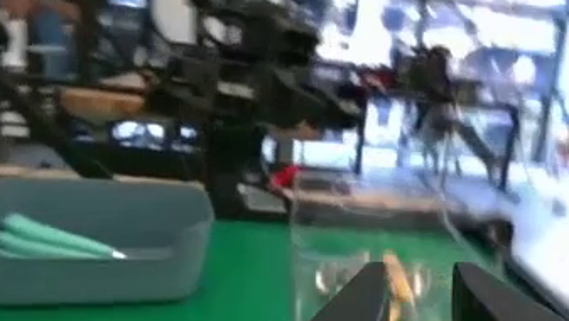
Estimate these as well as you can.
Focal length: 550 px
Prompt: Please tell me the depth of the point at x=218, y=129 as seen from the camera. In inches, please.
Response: 30.3 inches

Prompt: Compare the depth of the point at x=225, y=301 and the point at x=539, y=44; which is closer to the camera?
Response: the point at x=225, y=301

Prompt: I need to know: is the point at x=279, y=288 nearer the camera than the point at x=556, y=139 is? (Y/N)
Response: Y

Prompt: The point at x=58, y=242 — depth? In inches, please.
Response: 21.6 inches

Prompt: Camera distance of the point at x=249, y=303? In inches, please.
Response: 21.3 inches

